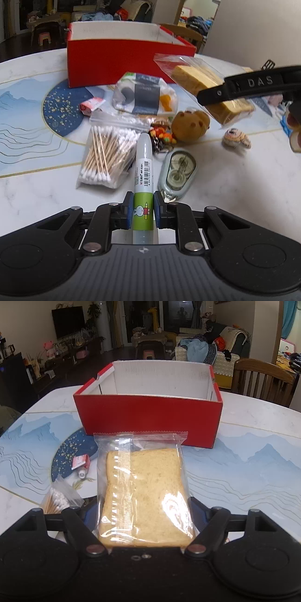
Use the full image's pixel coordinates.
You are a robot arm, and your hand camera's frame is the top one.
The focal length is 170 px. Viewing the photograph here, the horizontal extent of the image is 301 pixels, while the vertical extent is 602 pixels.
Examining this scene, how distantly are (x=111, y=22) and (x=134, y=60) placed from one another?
0.215 m

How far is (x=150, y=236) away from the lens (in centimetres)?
12.3

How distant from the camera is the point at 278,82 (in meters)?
0.096

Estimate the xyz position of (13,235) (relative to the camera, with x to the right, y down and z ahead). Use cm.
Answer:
(-6.0, 3.7, 5.1)

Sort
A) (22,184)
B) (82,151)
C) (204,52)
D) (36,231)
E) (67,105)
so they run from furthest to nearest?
1. (204,52)
2. (67,105)
3. (82,151)
4. (22,184)
5. (36,231)

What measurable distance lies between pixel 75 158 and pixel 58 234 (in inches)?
6.96

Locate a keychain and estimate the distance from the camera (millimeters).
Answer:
(163, 137), 257 millimeters

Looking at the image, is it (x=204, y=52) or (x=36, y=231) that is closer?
(x=36, y=231)

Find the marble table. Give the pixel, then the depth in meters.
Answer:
(18, 197), 0.166 meters

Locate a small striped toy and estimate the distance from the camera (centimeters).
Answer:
(236,139), 28.8 centimeters

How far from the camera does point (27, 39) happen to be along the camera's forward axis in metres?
2.391

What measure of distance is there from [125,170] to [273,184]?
286mm

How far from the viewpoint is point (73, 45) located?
24.7 centimetres

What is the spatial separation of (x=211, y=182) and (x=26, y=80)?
459 millimetres

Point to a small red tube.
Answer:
(92, 106)

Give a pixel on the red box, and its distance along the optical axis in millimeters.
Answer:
(122, 62), 317 millimeters

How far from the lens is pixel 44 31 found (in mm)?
2171

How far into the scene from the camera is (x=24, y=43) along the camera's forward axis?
2228 millimetres

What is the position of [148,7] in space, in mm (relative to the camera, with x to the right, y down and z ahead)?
(3, -1664, 1514)

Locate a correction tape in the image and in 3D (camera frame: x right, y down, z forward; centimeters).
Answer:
(177, 174), at (3.6, 3.1, 22.8)

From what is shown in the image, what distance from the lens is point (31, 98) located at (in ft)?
0.925

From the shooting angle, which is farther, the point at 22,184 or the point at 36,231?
the point at 22,184

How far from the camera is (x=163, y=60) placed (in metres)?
0.209
